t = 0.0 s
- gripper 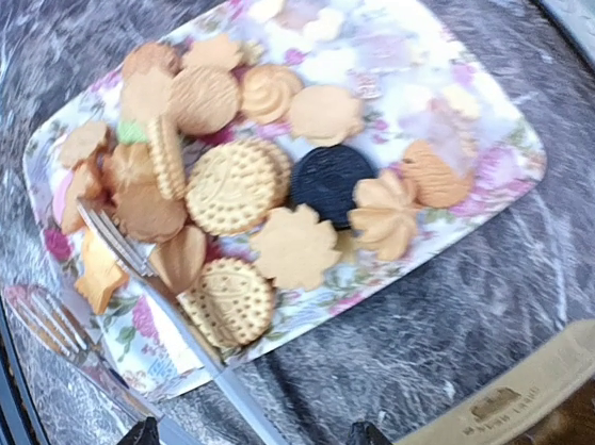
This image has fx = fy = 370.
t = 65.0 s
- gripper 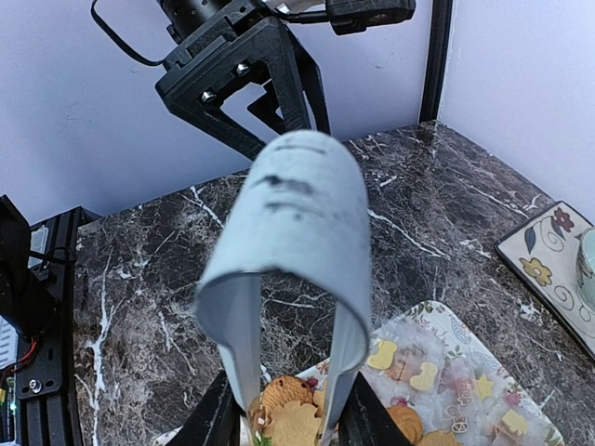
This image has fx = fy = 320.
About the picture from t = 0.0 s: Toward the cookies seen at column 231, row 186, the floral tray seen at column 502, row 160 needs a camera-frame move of 15.4 centimetres to the left, 2.1 centimetres down and 0.8 centimetres forward.
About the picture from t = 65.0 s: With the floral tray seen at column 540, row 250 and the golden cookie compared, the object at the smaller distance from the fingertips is the golden cookie.
